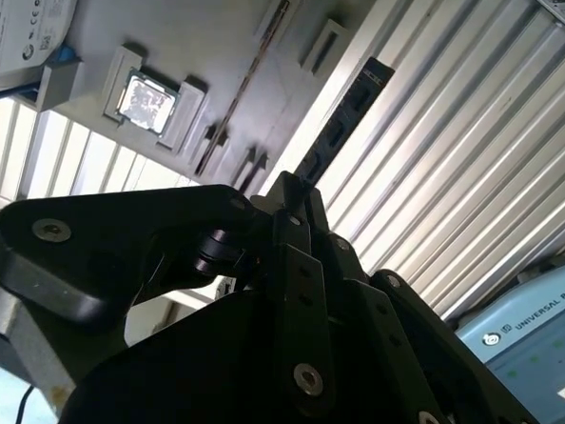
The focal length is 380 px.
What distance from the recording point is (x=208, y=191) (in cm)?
11.1

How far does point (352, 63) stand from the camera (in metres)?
0.271

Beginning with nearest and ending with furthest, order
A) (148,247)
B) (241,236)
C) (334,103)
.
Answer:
(148,247) → (241,236) → (334,103)

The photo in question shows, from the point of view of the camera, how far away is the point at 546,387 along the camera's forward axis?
40.2cm

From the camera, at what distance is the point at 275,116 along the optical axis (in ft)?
0.929

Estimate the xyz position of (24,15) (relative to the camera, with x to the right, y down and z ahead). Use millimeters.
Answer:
(-141, -107, 203)

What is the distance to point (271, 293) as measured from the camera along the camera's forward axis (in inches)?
3.28

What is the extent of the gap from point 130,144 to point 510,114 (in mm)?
297

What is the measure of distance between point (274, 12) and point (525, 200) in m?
0.263

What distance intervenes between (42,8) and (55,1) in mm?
12

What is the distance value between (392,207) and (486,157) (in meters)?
0.085

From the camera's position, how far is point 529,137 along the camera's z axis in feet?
0.979

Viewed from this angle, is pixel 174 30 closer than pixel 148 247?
No

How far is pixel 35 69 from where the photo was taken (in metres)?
0.236

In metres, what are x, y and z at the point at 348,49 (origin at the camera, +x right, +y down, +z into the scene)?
(0.047, -0.116, 0.266)

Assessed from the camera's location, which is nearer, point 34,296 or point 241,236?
point 34,296

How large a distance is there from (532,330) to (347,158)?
0.247m

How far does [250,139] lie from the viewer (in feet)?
0.956

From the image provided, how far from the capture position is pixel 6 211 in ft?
0.234

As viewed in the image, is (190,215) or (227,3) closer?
(190,215)

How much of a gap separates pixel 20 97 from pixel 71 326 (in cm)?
23.6

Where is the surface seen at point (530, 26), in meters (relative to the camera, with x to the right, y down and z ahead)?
(0.173, -0.129, 0.259)

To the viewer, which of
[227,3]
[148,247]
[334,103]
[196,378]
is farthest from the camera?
[334,103]
